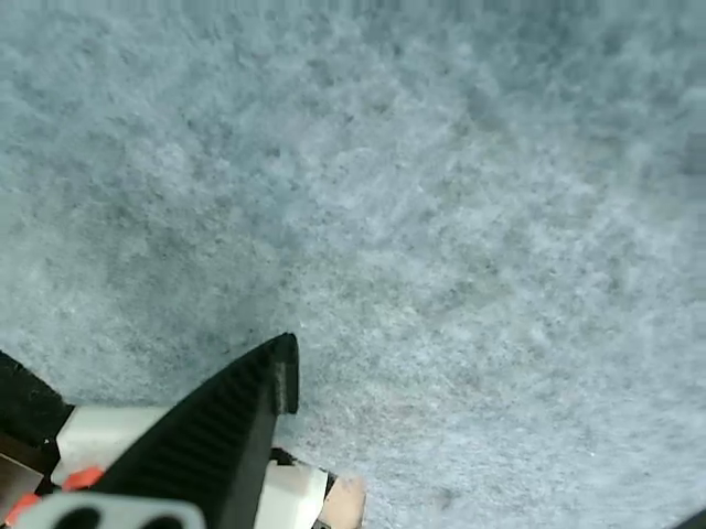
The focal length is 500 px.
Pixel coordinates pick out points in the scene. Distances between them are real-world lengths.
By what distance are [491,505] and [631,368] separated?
8.7 cm

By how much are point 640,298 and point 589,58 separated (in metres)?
0.065

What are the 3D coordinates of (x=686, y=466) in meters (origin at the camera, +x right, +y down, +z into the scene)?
(0.115, 0.070, 0.168)

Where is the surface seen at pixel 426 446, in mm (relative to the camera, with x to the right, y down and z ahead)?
(29, 66, 178)

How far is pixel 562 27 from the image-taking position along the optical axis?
93 mm

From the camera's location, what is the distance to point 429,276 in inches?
5.23

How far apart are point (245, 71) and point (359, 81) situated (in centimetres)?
2.4

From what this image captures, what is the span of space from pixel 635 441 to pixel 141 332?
164 mm

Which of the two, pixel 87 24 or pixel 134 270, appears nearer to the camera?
pixel 87 24

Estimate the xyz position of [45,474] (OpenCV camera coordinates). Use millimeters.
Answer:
(-126, 90, 210)

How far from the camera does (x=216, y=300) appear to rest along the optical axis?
0.148m

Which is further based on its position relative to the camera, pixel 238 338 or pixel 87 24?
pixel 238 338

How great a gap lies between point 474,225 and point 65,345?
0.139 m

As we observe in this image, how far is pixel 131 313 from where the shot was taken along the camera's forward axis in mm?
156

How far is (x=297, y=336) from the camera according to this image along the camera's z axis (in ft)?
0.501

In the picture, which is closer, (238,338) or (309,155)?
(309,155)

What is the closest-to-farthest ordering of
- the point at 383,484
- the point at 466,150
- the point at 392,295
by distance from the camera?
the point at 466,150 → the point at 392,295 → the point at 383,484

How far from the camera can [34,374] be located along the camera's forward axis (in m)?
0.180

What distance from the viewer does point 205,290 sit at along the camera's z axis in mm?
146

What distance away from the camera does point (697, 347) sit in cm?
13.6

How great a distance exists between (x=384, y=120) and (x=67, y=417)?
6.65 inches

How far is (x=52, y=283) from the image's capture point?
0.499 feet

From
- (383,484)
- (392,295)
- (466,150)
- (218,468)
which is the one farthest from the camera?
(383,484)
